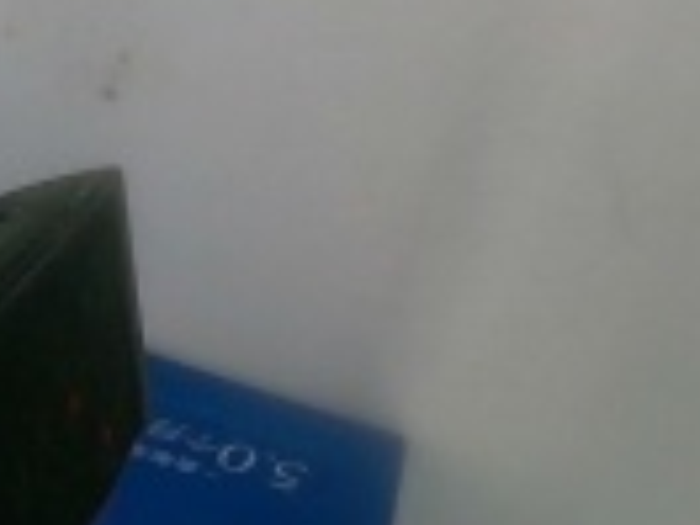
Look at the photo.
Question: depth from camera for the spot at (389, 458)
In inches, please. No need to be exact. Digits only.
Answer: 10

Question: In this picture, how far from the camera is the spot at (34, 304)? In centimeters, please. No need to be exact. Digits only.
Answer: 8

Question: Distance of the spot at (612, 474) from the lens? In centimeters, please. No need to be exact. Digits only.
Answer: 27

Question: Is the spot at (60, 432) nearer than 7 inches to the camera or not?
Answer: yes

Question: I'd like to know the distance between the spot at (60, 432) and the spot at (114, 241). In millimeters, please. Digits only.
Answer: 15

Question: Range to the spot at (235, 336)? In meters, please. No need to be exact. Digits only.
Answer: 0.26

